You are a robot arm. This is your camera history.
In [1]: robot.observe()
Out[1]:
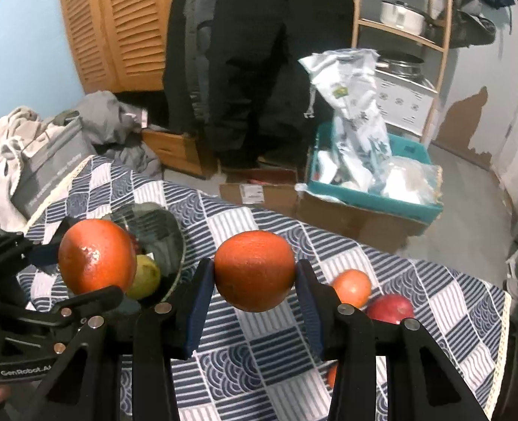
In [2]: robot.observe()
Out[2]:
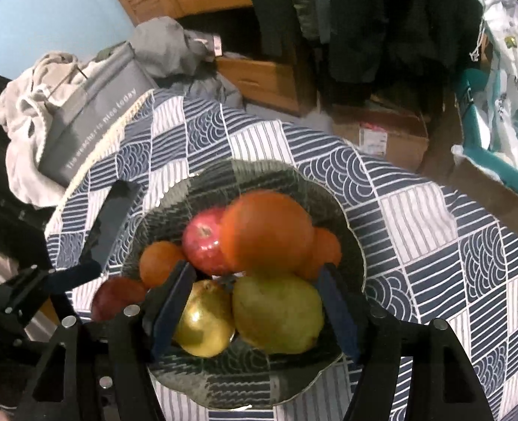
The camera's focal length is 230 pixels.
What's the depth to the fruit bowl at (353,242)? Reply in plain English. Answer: From the lens, the fruit bowl at (353,242) is about 17.0 centimeters away.
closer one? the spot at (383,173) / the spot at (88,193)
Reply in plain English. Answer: Of the spot at (383,173) and the spot at (88,193), the camera is closer to the spot at (383,173).
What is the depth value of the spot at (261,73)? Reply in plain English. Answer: The spot at (261,73) is at a depth of 65.7 centimeters.
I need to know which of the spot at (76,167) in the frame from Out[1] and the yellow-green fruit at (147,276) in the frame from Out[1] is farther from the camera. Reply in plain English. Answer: Of the pair the spot at (76,167) in the frame from Out[1] and the yellow-green fruit at (147,276) in the frame from Out[1], the one farther out is the spot at (76,167) in the frame from Out[1].
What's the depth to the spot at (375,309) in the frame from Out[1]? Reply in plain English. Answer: The camera is separated from the spot at (375,309) in the frame from Out[1] by 26.5 centimeters.
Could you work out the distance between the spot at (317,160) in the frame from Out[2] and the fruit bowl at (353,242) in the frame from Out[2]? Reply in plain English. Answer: The distance separating the spot at (317,160) in the frame from Out[2] and the fruit bowl at (353,242) in the frame from Out[2] is roughly 11.5 centimeters.
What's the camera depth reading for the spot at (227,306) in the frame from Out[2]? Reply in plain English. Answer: The scene depth at the spot at (227,306) in the frame from Out[2] is 17.5 centimeters.
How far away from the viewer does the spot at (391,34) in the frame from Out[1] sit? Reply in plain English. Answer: The camera sees the spot at (391,34) in the frame from Out[1] at a depth of 57.2 centimeters.
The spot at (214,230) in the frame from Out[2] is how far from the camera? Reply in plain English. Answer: The spot at (214,230) in the frame from Out[2] lies at roughly 20.2 centimeters from the camera.
